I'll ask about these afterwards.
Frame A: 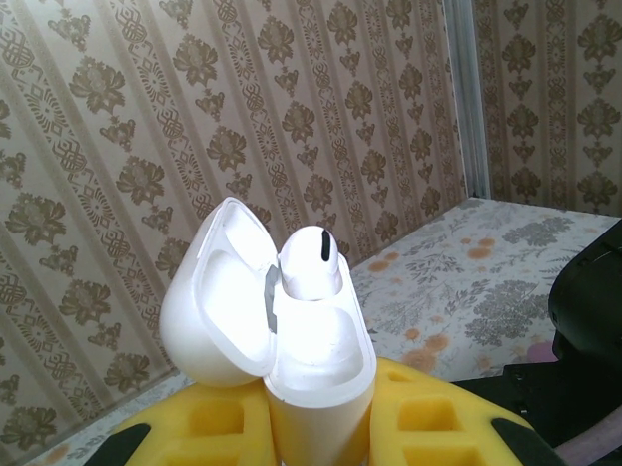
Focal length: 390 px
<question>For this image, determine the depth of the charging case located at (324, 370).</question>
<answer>7.2 cm</answer>
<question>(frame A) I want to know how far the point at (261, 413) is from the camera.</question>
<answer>6.5 cm</answer>
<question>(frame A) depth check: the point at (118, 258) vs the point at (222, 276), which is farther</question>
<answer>The point at (118, 258)</answer>
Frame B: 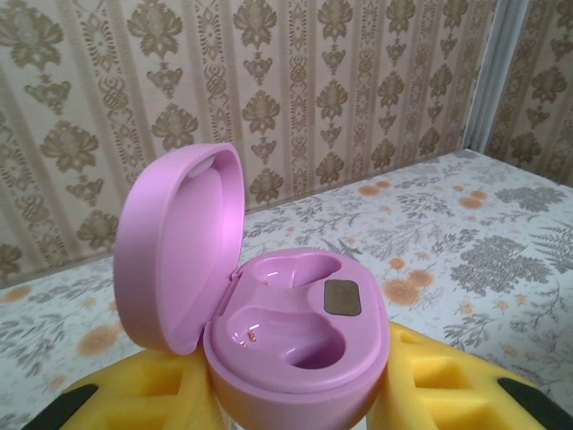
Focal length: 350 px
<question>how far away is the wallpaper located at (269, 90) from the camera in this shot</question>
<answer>56.5 cm</answer>
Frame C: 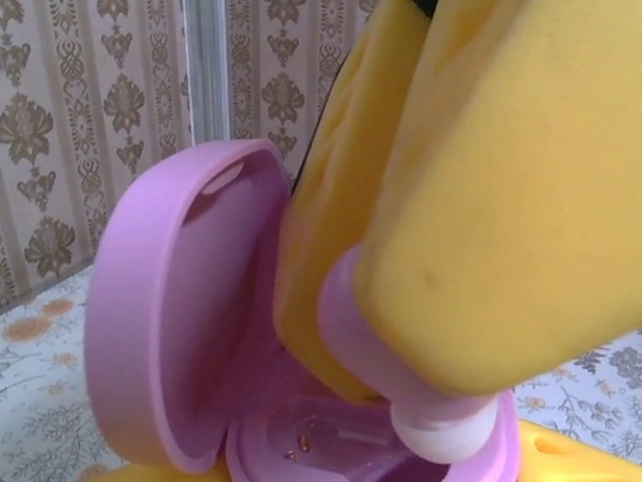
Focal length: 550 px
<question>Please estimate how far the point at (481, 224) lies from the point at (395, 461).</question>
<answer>4.4 cm</answer>
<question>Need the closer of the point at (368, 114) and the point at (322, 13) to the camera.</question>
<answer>The point at (368, 114)</answer>
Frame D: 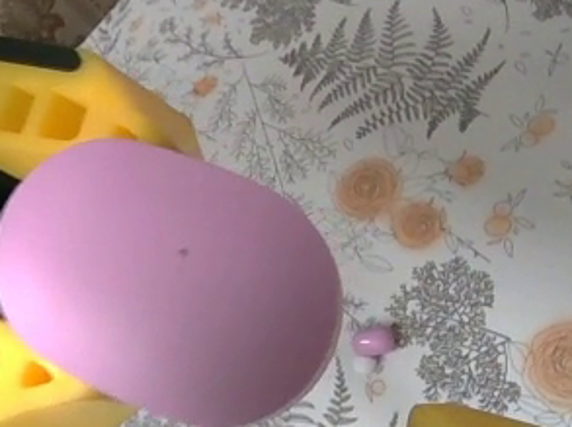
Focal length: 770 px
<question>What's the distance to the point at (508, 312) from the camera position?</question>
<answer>38.8 cm</answer>
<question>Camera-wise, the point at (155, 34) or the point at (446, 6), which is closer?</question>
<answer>The point at (446, 6)</answer>
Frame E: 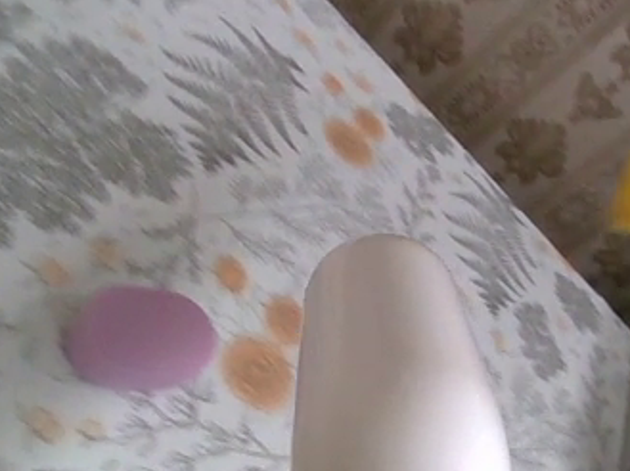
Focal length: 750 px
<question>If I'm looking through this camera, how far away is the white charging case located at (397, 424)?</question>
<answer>6.4 cm</answer>
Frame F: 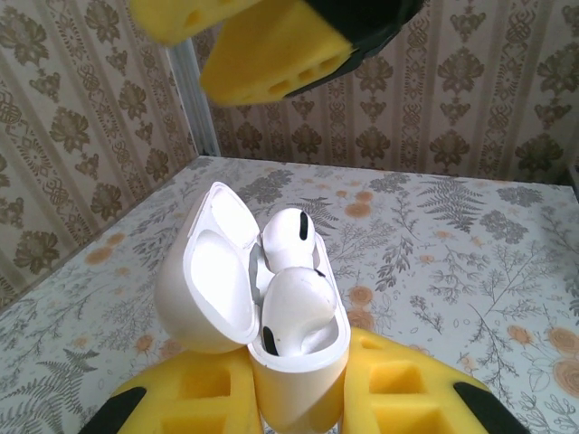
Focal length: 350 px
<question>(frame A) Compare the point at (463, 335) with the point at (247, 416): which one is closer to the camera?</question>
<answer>The point at (247, 416)</answer>
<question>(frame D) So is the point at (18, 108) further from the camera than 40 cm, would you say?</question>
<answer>No</answer>
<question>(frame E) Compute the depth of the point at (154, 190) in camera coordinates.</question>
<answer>39.4 cm</answer>
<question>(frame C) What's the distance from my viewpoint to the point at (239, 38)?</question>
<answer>77.8 cm</answer>
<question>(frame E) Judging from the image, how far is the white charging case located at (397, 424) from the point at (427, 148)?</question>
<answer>54.9 cm</answer>
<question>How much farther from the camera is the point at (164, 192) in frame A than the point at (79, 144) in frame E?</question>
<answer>21.4 cm</answer>
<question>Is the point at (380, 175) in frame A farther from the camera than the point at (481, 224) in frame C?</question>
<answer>Yes</answer>
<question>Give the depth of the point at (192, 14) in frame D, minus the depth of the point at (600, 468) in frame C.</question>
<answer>55.4 cm</answer>
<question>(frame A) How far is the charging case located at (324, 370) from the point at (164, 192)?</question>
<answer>57.6 cm</answer>
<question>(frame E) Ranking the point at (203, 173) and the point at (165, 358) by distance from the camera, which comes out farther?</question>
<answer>The point at (203, 173)</answer>
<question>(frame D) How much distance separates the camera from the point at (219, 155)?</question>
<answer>53.2 cm</answer>
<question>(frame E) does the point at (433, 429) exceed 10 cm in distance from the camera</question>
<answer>No</answer>
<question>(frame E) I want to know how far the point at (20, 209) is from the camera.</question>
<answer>33.9 cm</answer>
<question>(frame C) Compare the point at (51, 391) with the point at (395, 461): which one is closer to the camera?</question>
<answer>The point at (395, 461)</answer>
